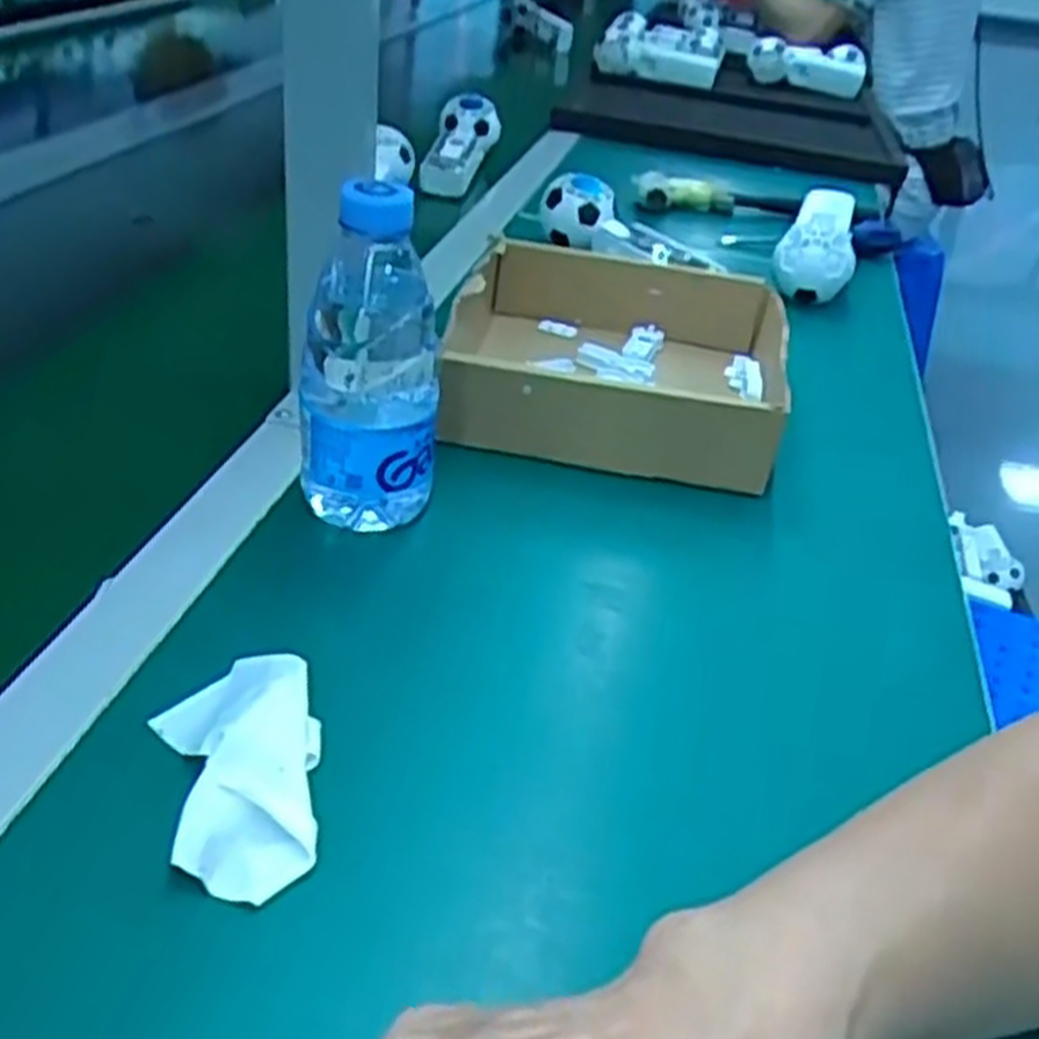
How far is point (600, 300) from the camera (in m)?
0.612
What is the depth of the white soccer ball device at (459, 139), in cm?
102.9
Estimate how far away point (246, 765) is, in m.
0.357
